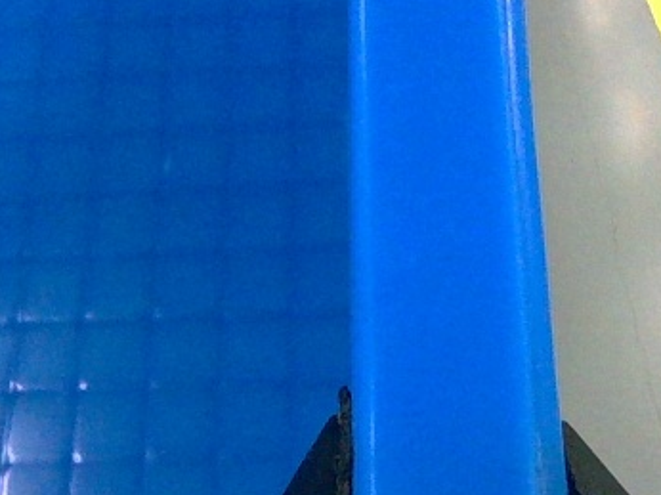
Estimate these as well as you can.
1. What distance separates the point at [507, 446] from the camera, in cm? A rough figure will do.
about 7 centimetres
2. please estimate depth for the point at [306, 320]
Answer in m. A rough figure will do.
about 0.24 metres
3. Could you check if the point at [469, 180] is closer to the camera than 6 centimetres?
no
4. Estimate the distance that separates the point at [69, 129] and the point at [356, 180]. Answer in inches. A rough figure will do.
about 8 inches
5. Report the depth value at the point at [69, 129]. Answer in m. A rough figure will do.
about 0.26 metres
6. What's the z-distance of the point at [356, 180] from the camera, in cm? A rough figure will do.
about 7 centimetres
